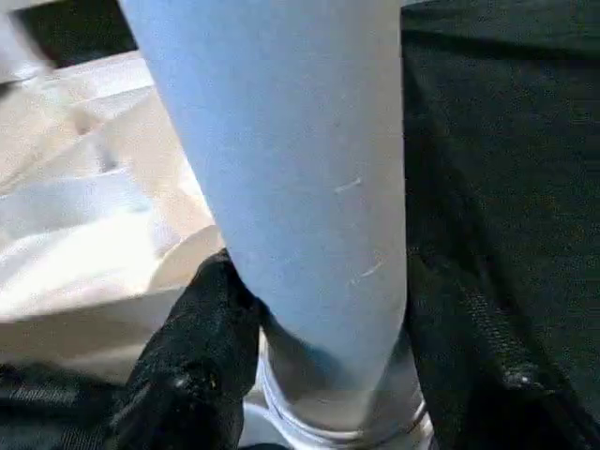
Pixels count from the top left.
depth from camera for the spot at pixel (337, 331)
A rough figure will do.
=> about 3 inches
Report the depth value at the spot at pixel (362, 399). A rough figure will do.
=> about 4 inches
Quick one: depth of the spot at pixel (357, 237)? A rough figure will do.
=> about 3 inches
i need the depth for the spot at pixel (342, 351)
A rough figure will do.
=> about 3 inches
Estimate the real-world distance between the leg at (280, 169) and the spot at pixel (503, 378). A rough figure will do.
=> about 2 inches
I want to know how far the spot at pixel (452, 334) is from the camera. A rough figure will do.
=> about 3 inches
